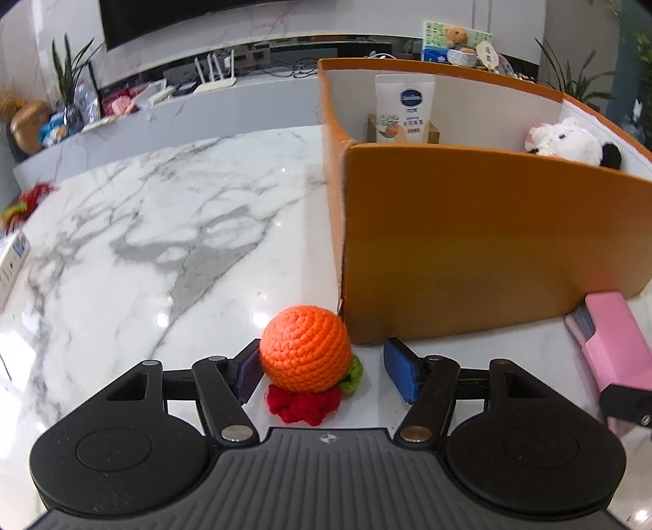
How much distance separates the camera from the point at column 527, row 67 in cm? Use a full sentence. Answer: The point at column 527, row 67 appears at a camera distance of 114.8 centimeters.
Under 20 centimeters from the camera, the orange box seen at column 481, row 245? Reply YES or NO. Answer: YES.
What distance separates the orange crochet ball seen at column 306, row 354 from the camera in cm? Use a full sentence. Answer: In camera coordinates, the orange crochet ball seen at column 306, row 354 has a depth of 11.8 centimeters.
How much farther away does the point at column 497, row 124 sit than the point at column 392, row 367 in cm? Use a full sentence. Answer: Seen from the camera, the point at column 497, row 124 lies further off than the point at column 392, row 367 by about 13.1 centimeters.
